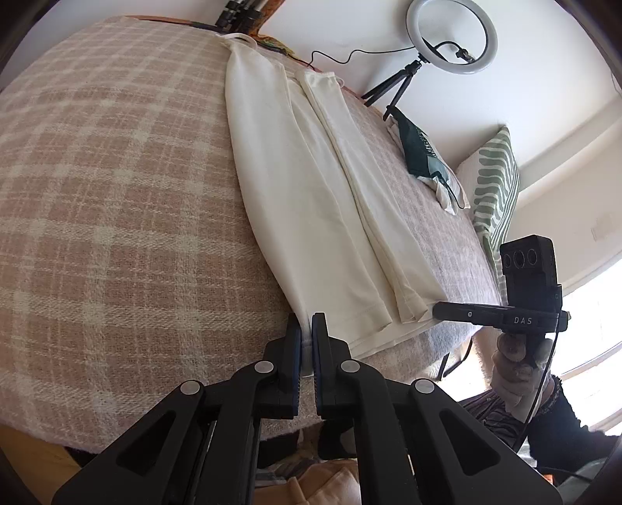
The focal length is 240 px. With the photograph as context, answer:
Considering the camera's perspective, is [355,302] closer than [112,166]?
No

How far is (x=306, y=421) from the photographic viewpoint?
11.0cm

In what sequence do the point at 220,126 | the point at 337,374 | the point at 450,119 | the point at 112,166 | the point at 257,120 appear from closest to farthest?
1. the point at 337,374
2. the point at 112,166
3. the point at 220,126
4. the point at 257,120
5. the point at 450,119

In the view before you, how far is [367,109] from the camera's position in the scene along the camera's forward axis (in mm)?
481

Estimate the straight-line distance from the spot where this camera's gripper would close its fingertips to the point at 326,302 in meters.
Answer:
0.023

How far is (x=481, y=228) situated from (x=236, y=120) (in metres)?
0.923

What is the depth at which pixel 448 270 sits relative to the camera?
32.3 cm

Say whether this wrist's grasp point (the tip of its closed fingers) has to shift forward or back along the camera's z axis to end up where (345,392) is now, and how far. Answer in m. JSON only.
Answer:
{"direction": "back", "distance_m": 0.064}

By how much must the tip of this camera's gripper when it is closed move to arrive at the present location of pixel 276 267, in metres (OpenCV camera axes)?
(-0.017, -0.029, 0.005)

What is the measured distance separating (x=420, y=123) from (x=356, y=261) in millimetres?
766

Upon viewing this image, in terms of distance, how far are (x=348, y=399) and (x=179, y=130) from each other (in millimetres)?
190

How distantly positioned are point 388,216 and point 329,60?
48.9 cm

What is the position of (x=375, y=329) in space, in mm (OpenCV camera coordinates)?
(50, 52, 163)

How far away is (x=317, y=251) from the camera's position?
0.162 metres

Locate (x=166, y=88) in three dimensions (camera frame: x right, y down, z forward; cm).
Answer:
(-12.9, -15.5, 14.8)

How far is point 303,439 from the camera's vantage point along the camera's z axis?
16.24 inches

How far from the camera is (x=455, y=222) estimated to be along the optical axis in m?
0.524

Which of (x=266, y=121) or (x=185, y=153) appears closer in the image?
(x=185, y=153)

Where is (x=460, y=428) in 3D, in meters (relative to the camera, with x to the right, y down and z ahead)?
(0.043, 0.049, 0.043)

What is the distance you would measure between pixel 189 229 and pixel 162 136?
0.079 metres

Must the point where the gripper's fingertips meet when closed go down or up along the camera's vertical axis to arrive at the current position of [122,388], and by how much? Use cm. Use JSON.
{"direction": "down", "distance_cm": 2.1}

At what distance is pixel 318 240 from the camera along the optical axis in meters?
0.167

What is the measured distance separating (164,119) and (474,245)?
766 mm

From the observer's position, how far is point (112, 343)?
72 mm

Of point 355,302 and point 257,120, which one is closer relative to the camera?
point 355,302

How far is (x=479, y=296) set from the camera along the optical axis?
0.418 metres

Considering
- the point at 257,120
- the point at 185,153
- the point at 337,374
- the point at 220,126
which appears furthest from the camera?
the point at 257,120
